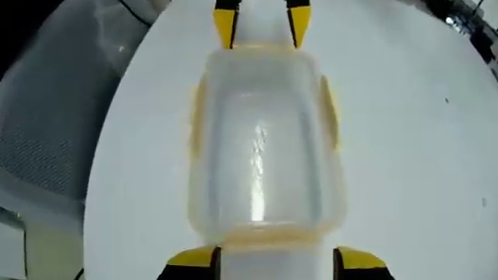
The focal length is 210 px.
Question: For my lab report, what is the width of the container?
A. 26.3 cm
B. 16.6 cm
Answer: B

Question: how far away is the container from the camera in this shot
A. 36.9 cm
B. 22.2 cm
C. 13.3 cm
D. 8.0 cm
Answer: B

